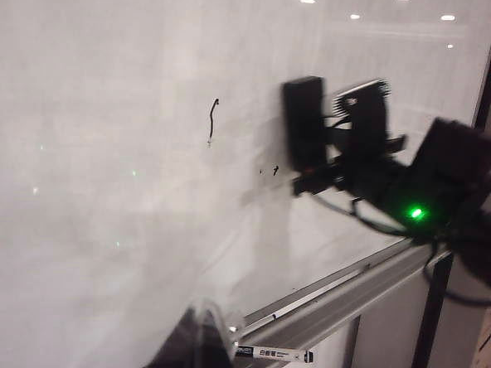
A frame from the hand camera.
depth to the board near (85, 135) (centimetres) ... 34
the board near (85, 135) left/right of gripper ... left
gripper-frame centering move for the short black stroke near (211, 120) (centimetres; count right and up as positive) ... [-2, -8]
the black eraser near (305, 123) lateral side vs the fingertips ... right
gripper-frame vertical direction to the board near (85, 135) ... down
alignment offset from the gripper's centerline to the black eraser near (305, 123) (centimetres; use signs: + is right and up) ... [10, -10]
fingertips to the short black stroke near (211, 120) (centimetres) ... 35
